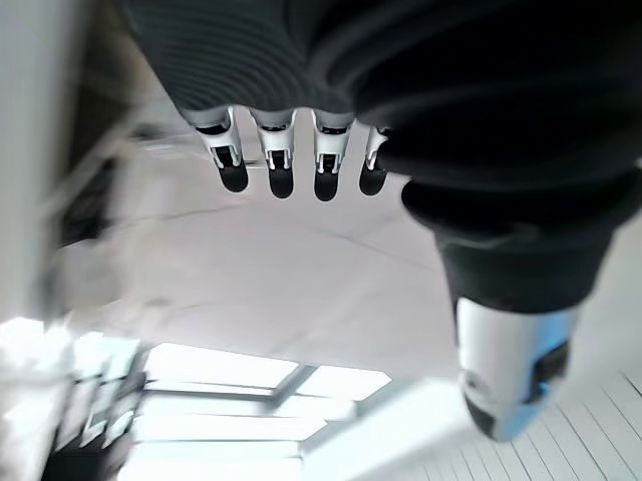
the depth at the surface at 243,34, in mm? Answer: Approximately 65mm.
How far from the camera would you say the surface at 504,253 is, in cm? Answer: Roughly 7.2cm from the viewpoint.
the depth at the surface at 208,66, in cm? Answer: Roughly 7.7cm.
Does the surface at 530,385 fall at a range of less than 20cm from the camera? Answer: Yep.
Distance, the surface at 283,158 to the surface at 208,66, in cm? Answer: That's roughly 9.2cm.
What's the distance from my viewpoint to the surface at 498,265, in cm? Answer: Depth: 7.6cm.
